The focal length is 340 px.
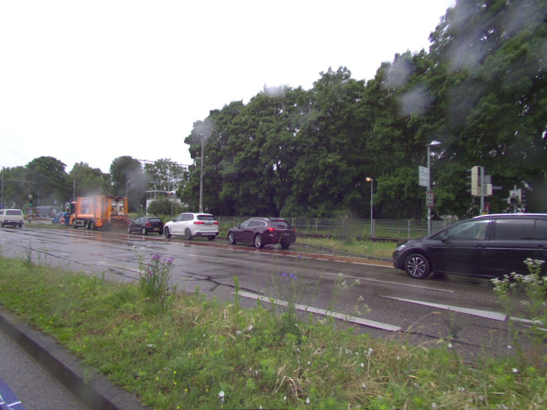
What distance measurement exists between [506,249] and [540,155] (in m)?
18.3

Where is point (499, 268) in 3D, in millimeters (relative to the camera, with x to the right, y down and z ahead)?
(4849, 1332, 7595)

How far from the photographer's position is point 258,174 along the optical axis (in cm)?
4314

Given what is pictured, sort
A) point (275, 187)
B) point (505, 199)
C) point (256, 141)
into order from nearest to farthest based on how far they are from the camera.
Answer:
point (505, 199)
point (256, 141)
point (275, 187)

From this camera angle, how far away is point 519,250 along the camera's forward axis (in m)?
7.34

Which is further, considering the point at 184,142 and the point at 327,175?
the point at 184,142

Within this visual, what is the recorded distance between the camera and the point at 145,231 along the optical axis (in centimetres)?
2624

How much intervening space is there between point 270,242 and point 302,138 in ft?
63.8

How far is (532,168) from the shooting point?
2091cm

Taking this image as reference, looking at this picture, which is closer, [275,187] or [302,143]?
[302,143]

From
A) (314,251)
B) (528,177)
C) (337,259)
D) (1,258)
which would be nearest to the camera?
(1,258)

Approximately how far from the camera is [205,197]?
44017 millimetres

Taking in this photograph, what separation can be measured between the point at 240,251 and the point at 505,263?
9.99 metres

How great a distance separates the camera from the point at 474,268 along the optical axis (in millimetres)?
7841

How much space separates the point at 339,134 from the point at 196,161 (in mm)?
23588

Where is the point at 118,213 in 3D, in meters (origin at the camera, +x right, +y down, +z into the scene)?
(-15.18, 0.82, 32.62)

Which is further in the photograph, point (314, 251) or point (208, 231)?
point (208, 231)

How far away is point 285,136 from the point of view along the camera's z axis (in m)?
33.2

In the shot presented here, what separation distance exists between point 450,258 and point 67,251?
12.9 metres

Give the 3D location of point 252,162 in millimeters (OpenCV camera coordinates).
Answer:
(-2695, -5277, 43060)

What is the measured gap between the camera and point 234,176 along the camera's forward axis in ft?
144

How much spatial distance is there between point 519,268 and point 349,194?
25.1 m

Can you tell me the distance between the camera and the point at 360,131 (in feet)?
108
